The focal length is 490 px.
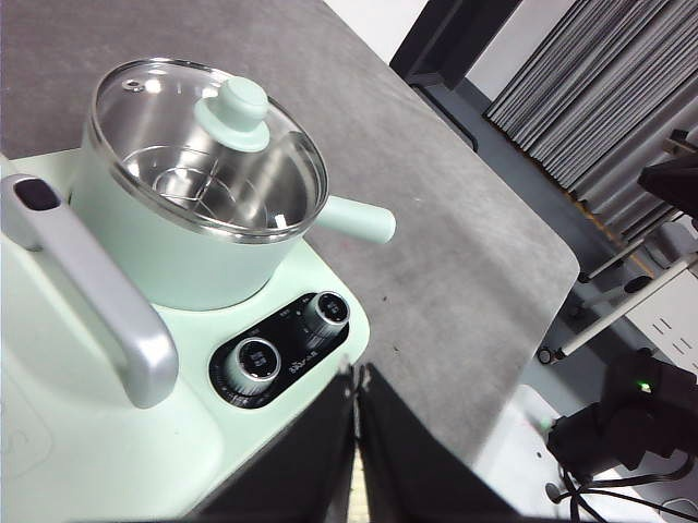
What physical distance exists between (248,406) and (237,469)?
3.8cm

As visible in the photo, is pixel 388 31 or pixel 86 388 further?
pixel 388 31

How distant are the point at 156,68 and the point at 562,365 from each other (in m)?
2.024

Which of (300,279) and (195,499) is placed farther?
(300,279)

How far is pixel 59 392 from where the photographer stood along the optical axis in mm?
240

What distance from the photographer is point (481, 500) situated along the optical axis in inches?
2.74

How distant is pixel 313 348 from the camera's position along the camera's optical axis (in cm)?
37.7

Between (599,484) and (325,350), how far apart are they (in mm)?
341

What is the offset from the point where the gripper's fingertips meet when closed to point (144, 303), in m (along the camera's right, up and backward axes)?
(-0.108, 0.009, -0.128)

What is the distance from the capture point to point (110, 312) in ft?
0.787

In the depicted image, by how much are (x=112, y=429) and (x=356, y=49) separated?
0.851m

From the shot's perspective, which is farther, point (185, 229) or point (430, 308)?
point (430, 308)

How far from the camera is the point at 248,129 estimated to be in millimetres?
307

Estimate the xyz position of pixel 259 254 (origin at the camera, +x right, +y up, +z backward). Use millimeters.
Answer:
(-63, 5, -315)

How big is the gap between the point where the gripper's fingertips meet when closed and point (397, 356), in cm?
38.7

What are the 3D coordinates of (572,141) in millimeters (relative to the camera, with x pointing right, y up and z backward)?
(1381, 779, -3201)

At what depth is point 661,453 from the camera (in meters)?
0.444

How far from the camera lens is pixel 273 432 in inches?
12.62

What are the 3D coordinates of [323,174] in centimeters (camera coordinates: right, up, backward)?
(-2.5, 6.4, -36.2)

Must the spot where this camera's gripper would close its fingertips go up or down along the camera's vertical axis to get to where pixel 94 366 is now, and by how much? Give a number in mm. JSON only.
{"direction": "down", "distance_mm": 24}

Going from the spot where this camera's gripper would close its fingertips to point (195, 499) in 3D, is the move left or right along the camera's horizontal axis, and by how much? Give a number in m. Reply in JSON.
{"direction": "left", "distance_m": 0.081}

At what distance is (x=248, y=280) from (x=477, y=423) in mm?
296

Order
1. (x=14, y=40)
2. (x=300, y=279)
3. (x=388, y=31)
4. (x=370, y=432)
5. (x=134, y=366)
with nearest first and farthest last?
1. (x=370, y=432)
2. (x=134, y=366)
3. (x=300, y=279)
4. (x=14, y=40)
5. (x=388, y=31)

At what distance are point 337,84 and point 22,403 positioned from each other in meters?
0.684

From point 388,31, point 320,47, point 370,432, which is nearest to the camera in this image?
point 370,432

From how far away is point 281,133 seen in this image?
0.373 meters

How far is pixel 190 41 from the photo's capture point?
0.651 metres
